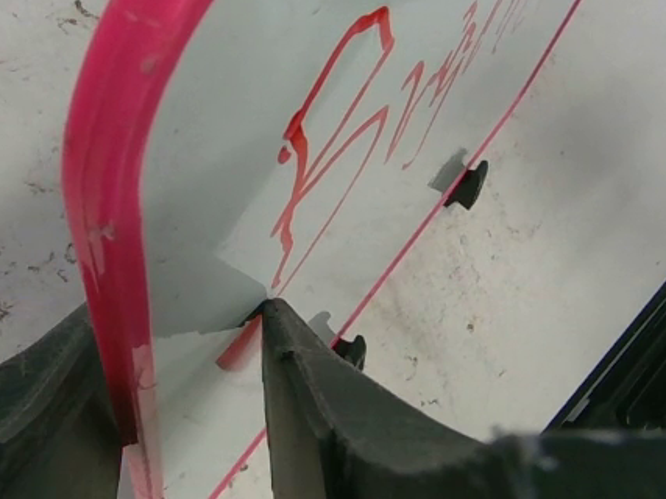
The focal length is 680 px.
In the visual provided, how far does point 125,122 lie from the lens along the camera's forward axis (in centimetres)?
6.1

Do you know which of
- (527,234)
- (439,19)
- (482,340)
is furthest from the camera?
(527,234)

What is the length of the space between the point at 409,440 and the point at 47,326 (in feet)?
0.747

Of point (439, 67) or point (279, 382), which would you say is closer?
point (279, 382)

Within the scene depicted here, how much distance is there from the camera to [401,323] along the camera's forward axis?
0.405m

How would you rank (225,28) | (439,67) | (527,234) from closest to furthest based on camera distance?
1. (225,28)
2. (439,67)
3. (527,234)

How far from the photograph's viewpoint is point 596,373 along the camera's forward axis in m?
0.538

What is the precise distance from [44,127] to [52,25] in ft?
0.148

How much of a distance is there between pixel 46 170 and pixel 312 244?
16.0cm

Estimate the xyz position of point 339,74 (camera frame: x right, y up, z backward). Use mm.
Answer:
(1, 27, -106)

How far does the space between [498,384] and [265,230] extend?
37.1 cm

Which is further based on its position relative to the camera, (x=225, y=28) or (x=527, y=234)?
(x=527, y=234)

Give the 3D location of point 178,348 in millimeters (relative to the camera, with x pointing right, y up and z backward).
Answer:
(-27, -17, -115)

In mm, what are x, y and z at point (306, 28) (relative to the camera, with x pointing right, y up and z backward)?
(-4, 28, -86)

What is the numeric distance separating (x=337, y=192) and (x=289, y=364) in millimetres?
60

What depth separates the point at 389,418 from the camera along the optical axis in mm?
83

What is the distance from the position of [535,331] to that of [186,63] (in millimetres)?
460

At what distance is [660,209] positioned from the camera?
624 millimetres

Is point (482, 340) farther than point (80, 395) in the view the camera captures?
Yes

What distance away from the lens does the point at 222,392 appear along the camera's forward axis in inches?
6.59

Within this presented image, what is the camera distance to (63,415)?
0.084m

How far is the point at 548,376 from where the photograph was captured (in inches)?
19.60

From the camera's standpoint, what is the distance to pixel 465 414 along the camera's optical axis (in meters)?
0.437
